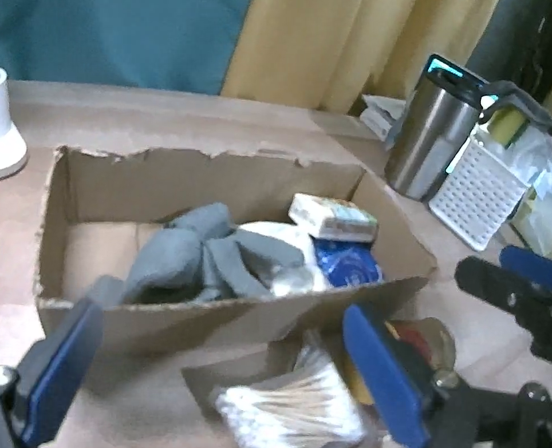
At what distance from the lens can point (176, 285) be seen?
0.18 metres

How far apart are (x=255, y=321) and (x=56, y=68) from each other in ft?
1.36

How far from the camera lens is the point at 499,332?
31.7 cm

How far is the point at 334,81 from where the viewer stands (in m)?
0.53

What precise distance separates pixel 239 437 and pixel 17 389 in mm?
131

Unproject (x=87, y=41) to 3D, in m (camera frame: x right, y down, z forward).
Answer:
(-0.230, -0.232, 0.353)

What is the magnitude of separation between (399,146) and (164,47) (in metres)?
0.33

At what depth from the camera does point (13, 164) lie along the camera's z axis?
23.7 centimetres

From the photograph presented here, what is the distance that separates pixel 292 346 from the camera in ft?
0.76

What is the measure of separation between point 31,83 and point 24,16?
0.10 meters

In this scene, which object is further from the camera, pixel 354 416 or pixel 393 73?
pixel 393 73

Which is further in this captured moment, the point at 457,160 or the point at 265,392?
the point at 457,160

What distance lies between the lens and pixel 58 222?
0.619ft

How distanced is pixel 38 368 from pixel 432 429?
0.305 feet

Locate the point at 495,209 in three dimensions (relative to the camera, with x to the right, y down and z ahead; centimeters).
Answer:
(27.2, -1.6, 37.3)

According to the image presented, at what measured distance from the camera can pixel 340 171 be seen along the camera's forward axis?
0.991 feet

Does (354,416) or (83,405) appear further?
(354,416)

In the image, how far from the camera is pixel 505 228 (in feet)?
1.63

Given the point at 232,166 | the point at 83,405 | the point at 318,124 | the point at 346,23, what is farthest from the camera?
the point at 318,124

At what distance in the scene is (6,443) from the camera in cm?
4.3

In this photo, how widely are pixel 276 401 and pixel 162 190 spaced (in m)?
0.16

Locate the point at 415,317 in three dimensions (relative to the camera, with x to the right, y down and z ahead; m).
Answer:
(0.128, 0.084, 0.293)

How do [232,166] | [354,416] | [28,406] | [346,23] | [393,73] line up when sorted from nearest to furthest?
1. [28,406]
2. [354,416]
3. [232,166]
4. [346,23]
5. [393,73]
